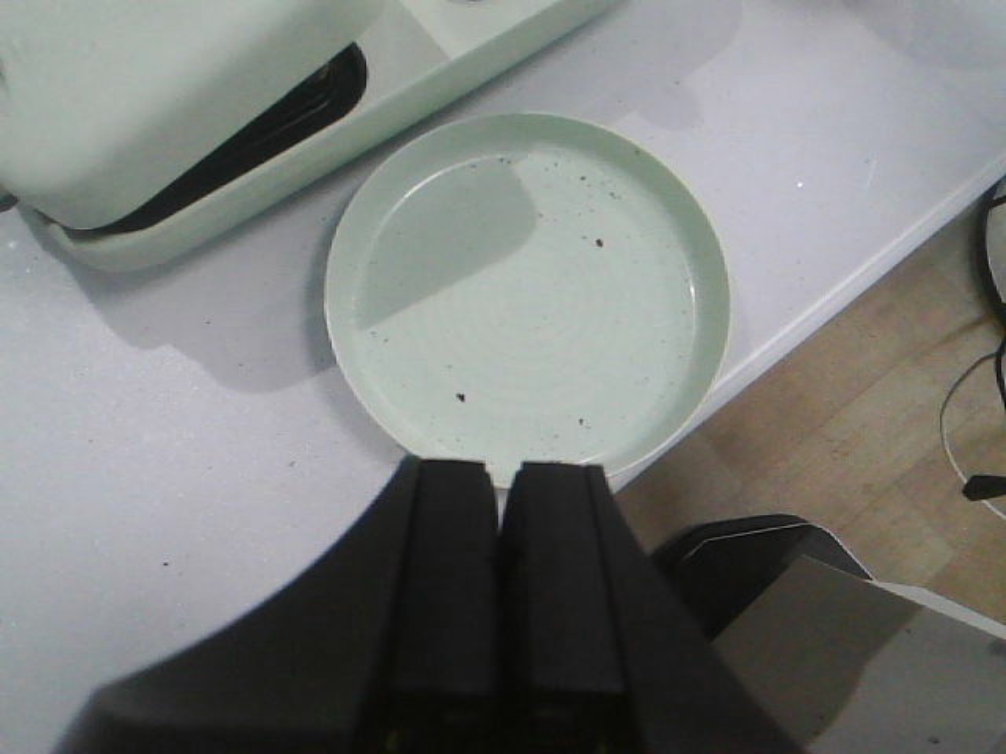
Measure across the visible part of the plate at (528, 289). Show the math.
Physical size ~ 18.4 cm
Opposite edges: (327, 318), (726, 278)
Size in the image = sqrt((726 - 327)**2 + (318 - 278)**2) = 401 px
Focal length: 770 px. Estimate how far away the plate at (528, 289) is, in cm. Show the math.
Depth = focal length * physical size / size in the image = 770 * 18.4 / 401 = 35.3 cm
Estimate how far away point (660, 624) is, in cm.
7.9
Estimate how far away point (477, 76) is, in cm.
36.3
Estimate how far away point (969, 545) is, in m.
1.142
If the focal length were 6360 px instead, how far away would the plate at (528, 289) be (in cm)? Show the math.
Depth = focal length * physical size / size in the image = 6360 * 18.4 / 401 = 291.8 cm
